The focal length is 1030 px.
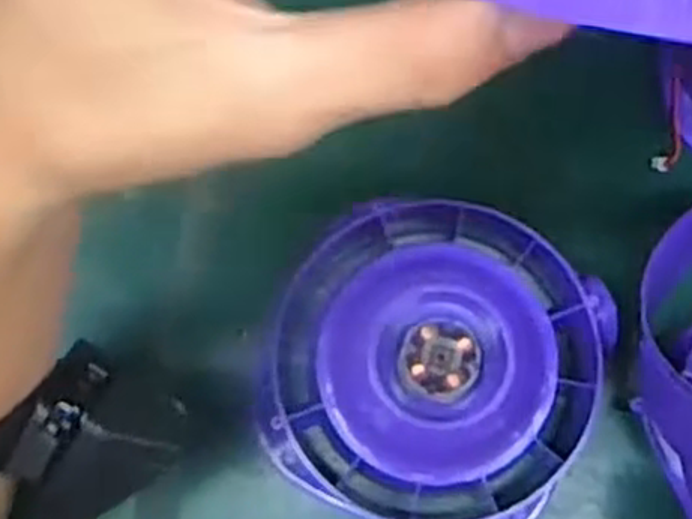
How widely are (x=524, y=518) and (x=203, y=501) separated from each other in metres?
0.137

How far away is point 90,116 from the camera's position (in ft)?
0.645

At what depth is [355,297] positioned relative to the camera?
405 millimetres

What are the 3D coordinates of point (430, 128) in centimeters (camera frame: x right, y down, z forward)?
(3.8, -5.8, 45.6)

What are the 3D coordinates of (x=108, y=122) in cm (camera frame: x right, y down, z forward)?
(-4.4, -2.6, 19.7)

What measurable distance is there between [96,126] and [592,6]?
0.309ft

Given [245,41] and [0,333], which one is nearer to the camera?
[245,41]

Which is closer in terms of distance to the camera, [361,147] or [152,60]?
[152,60]

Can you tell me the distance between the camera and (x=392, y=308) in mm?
398

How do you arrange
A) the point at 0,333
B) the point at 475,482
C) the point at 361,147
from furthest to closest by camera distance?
1. the point at 361,147
2. the point at 475,482
3. the point at 0,333

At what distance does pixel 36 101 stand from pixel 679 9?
0.117 m

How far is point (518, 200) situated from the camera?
1.503 ft

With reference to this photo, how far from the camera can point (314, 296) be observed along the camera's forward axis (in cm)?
41.0

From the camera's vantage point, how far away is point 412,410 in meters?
0.383

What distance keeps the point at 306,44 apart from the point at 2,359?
0.143m

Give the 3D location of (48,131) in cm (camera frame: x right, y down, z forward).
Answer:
(-5.6, -2.4, 20.1)

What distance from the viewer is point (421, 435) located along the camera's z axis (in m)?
0.398

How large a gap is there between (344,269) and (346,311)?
17 mm

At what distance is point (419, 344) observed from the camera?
386 mm

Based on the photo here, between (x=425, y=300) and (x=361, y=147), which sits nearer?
(x=425, y=300)

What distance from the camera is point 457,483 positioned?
393 millimetres

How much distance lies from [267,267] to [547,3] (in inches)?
12.03

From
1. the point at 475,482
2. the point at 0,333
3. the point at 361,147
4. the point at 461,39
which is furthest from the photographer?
the point at 361,147
